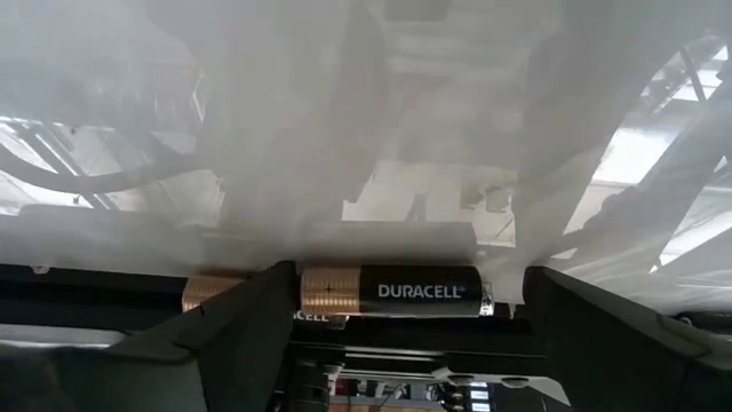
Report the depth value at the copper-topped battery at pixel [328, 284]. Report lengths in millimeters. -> Maybe 98 millimeters.
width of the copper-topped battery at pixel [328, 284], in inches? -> It's about 0.6 inches across.
